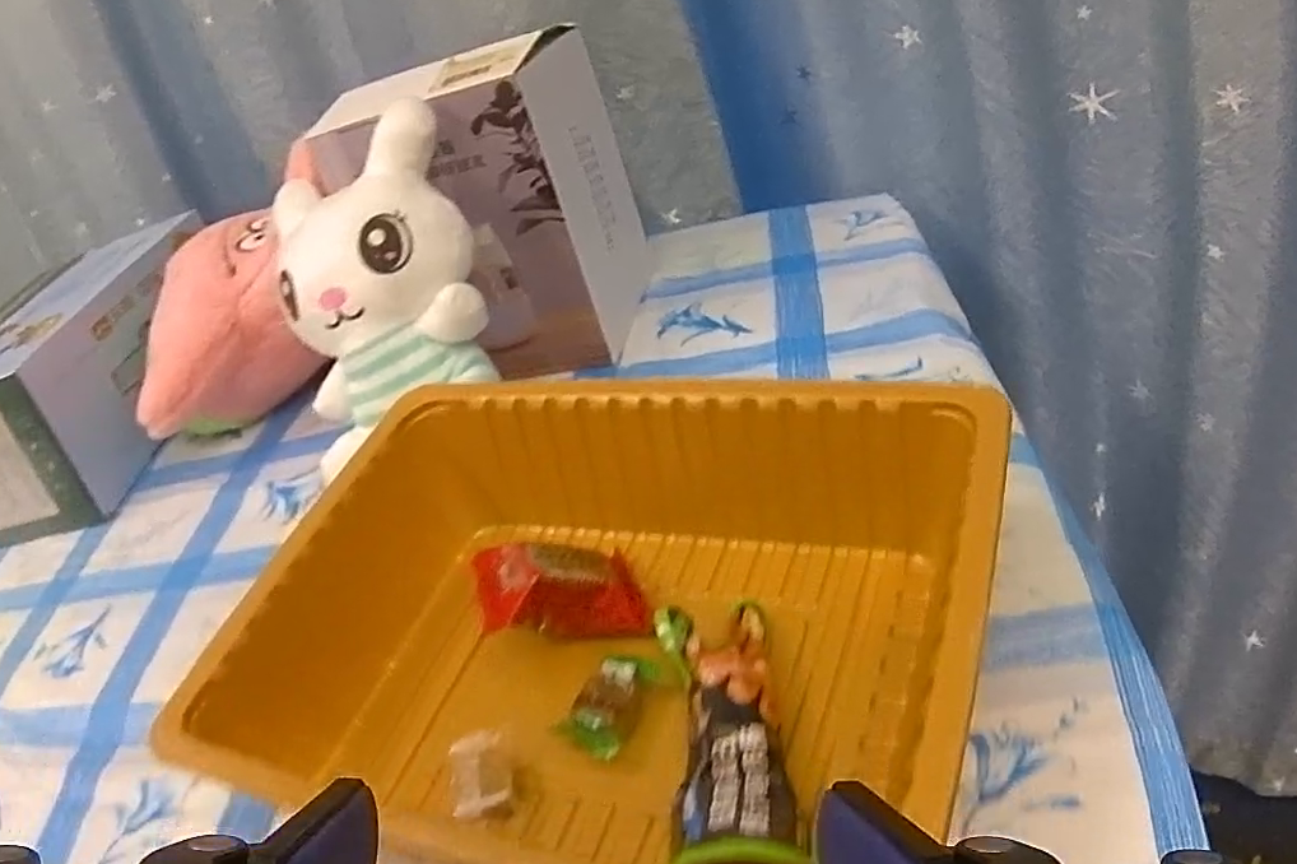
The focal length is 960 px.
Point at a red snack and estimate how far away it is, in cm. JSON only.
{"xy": [553, 588], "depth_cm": 36.4}
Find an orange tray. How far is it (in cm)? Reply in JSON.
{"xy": [851, 507], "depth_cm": 36.5}
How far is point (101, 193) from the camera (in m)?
0.848
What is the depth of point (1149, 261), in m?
0.576
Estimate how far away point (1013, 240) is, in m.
0.605
